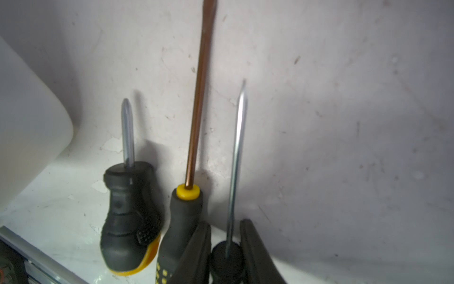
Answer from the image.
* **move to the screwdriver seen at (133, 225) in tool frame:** 0.054 meters to the left, 0.005 meters up and 0.001 meters back
